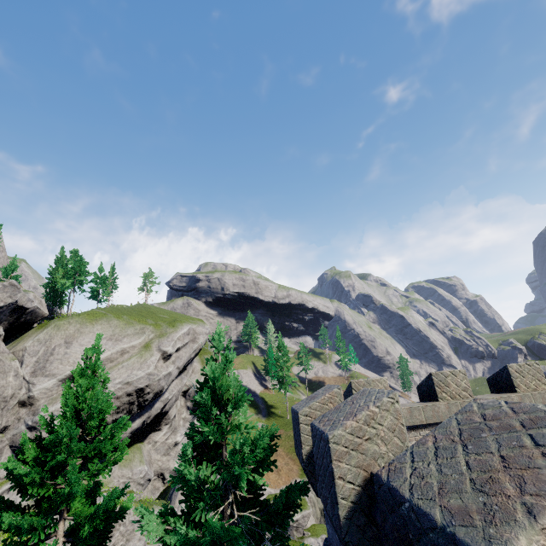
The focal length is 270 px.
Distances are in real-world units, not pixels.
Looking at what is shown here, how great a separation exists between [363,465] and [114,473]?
42.5 meters

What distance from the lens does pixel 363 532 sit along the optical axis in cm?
366

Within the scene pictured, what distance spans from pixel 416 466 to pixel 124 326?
4309 cm

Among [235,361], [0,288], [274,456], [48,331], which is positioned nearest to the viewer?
[0,288]

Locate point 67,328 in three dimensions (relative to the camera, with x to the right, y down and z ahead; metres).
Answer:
(-25.79, 7.02, 34.31)

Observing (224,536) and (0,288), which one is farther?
(0,288)

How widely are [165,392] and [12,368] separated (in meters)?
18.0

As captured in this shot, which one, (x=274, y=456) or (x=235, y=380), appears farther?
(x=274, y=456)

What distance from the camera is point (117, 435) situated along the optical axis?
10.4 metres

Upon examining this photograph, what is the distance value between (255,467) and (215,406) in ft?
6.40

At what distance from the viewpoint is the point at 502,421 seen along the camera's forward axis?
7.20ft

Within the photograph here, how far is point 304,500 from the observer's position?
32500mm

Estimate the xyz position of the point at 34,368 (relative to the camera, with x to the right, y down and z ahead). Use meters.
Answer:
(-25.96, 10.45, 29.72)

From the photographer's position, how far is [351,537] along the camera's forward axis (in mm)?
3633

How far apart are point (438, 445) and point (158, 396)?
130ft

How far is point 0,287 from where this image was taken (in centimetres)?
2877

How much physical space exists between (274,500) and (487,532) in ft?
25.6

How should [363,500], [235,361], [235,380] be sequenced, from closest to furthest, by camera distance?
1. [363,500]
2. [235,380]
3. [235,361]

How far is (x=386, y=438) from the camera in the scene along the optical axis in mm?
4074

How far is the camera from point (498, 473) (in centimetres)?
173

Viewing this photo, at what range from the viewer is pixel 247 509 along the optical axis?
796 cm

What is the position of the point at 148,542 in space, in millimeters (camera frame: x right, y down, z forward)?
(-11154, 24186, 24531)

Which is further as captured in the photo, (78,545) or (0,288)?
(0,288)
